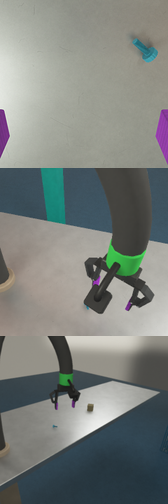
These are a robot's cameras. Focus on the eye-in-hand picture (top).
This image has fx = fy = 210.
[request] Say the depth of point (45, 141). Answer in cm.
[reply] 25.2
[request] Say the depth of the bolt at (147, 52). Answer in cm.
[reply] 19.3
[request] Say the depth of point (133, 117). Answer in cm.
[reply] 24.2
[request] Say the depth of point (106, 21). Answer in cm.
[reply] 18.7
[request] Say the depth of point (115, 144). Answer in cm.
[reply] 26.1
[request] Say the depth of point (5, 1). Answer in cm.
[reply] 17.4
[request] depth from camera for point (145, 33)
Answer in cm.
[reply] 19.4
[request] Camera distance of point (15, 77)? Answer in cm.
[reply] 20.9
